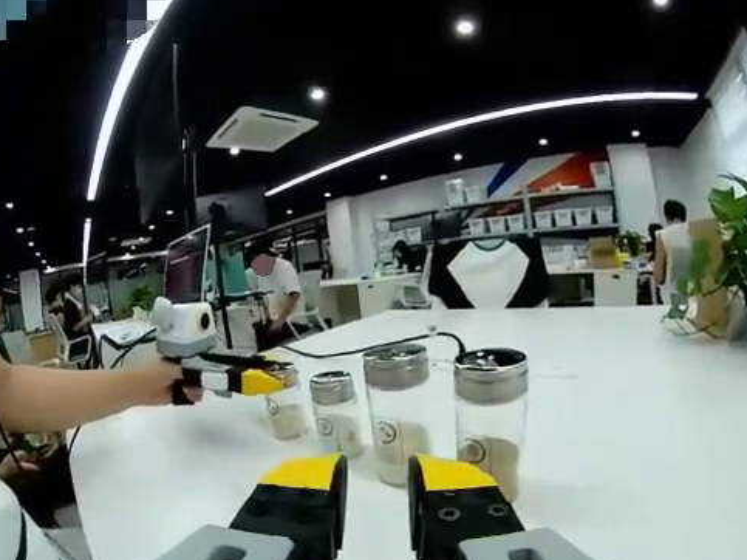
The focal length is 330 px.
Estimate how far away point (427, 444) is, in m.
0.268
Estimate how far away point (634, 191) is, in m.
3.407
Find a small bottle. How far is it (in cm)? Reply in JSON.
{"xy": [334, 393], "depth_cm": 30.7}
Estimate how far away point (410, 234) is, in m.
5.314
